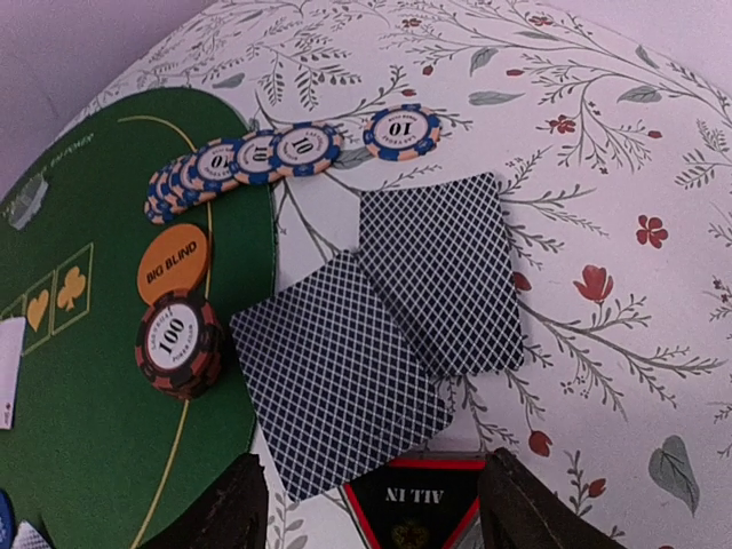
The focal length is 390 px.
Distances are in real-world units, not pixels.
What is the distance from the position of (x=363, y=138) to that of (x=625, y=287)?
142mm

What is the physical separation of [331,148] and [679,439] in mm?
204

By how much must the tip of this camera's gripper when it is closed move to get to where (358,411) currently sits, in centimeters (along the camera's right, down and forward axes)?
(-0.4, -0.5, 3.4)

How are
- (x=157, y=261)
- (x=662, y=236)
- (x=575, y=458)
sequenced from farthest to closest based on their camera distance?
(x=157, y=261) → (x=662, y=236) → (x=575, y=458)

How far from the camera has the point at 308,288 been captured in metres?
0.16

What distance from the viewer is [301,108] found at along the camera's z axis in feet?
0.73

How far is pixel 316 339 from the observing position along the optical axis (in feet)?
0.49

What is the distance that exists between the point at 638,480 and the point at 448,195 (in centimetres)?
13.9

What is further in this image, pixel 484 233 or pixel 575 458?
pixel 484 233

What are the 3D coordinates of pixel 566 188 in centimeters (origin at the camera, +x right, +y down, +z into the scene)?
(8.8, -3.7, 15.5)

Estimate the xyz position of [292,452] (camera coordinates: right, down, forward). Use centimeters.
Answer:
(-2.6, 6.2, 12.3)

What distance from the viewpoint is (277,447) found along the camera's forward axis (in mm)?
124

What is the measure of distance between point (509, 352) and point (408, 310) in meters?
0.04

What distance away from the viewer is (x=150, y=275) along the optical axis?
0.19m

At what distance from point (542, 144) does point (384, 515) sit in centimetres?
17.1

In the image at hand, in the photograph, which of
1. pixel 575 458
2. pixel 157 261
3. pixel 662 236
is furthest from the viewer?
pixel 157 261

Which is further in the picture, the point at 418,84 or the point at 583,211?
the point at 418,84

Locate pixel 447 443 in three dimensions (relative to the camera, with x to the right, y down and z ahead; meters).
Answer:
(0.028, 0.059, 0.125)

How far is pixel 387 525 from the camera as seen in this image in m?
0.11

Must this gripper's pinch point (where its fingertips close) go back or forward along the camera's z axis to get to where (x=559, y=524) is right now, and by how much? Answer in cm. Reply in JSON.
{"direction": "back", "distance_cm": 3.8}

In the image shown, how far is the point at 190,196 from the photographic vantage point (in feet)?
0.64

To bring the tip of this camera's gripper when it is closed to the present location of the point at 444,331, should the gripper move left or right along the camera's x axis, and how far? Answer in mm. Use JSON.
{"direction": "right", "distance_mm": 27}

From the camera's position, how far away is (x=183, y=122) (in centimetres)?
25.0

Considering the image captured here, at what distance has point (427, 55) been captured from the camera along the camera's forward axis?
217 millimetres

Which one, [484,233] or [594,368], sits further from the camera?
[484,233]

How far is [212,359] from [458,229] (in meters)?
0.11

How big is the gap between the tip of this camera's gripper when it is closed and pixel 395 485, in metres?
0.03
